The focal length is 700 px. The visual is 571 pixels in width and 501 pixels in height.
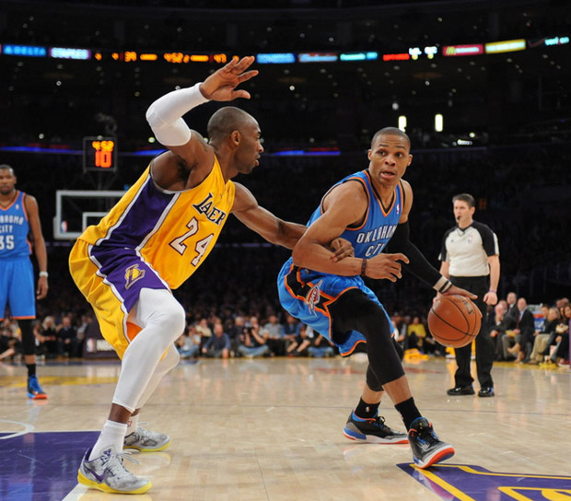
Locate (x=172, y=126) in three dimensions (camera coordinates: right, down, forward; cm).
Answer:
(-50, -55, 309)

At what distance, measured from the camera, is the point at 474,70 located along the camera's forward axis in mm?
26828

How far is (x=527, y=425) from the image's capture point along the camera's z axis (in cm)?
484

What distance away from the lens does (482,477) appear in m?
3.14

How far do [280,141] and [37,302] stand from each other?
11.7m

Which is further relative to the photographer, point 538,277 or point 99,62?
point 99,62

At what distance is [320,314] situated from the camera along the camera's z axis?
163 inches

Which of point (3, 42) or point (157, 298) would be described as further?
point (3, 42)

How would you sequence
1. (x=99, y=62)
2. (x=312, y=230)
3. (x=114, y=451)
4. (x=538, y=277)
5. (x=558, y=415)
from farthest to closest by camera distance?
(x=99, y=62)
(x=538, y=277)
(x=558, y=415)
(x=312, y=230)
(x=114, y=451)

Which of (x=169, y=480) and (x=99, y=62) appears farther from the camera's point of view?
(x=99, y=62)

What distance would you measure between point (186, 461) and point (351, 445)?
103 cm

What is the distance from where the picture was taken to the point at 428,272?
433 centimetres

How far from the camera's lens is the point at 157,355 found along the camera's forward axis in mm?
3160

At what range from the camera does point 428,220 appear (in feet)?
80.2

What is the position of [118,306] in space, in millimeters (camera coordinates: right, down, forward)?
(-794, 265, 3320)

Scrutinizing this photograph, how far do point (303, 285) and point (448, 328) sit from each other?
958 millimetres

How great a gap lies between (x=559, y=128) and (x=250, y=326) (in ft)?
47.2

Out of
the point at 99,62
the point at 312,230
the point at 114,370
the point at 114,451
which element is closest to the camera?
the point at 114,451

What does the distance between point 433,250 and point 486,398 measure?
1721cm

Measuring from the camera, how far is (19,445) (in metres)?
3.99

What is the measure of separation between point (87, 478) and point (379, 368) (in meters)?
1.53

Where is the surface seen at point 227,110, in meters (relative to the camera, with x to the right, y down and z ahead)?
(-0.30, -0.72, 3.62)

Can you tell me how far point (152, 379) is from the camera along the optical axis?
3.75 meters
